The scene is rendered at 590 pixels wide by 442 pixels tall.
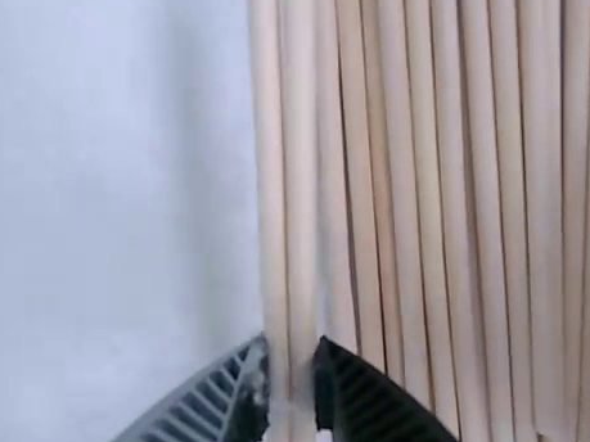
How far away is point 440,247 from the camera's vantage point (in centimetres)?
14.2

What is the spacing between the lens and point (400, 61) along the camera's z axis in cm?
13.6

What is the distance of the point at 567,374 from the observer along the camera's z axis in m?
0.145

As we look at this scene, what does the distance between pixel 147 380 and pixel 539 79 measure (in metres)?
0.124

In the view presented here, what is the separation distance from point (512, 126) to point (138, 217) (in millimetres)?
94

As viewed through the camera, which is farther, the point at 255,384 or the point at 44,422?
the point at 44,422

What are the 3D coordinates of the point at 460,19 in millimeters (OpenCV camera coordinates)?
(39, -47, 137)

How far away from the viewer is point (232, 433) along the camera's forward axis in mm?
98

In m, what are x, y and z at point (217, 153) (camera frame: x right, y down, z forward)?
(-0.019, -0.017, 0.146)

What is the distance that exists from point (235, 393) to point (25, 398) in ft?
0.268

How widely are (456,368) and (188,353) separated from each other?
7.0 centimetres

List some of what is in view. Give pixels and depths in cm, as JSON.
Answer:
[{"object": "single chopstick", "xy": [289, 202], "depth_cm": 12.5}]

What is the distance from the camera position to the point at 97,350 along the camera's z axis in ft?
0.506

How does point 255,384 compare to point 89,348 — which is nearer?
point 255,384

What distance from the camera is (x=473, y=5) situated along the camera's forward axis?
135mm

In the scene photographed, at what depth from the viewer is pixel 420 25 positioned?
0.445ft

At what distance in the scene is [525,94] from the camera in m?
0.137
